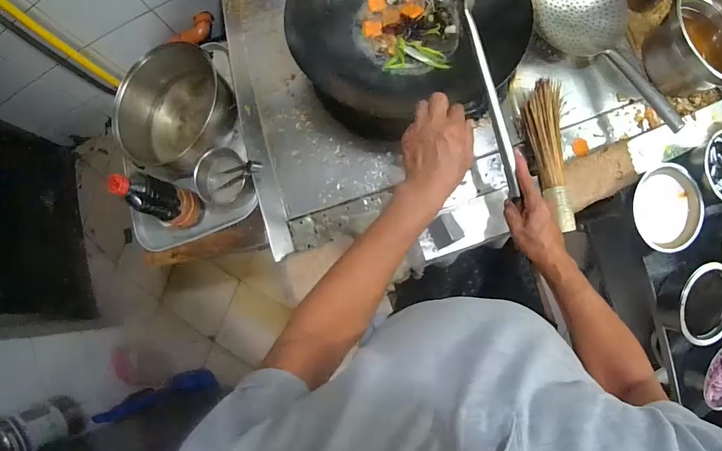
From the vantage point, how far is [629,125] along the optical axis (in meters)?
0.72

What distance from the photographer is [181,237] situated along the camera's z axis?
0.86 meters

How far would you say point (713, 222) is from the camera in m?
0.65

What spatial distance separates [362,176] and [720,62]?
849 mm

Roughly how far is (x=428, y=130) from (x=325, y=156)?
35.0cm

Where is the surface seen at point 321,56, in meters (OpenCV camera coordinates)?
(-0.072, -0.278, 0.642)

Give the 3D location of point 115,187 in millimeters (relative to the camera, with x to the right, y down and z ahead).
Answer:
(-428, -43, 618)

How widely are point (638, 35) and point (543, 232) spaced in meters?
0.60

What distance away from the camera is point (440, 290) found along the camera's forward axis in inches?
52.33

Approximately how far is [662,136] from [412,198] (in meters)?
0.61

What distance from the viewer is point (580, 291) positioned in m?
0.48

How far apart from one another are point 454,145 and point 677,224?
1.779 ft

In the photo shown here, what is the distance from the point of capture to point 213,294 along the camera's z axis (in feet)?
4.82

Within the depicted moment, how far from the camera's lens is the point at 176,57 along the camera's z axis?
85.1cm

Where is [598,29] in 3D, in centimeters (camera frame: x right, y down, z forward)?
(49.5, -39.5, 67.8)

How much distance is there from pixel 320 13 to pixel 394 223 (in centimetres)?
39.5

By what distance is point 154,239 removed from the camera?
0.86 metres

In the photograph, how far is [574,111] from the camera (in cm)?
73.2
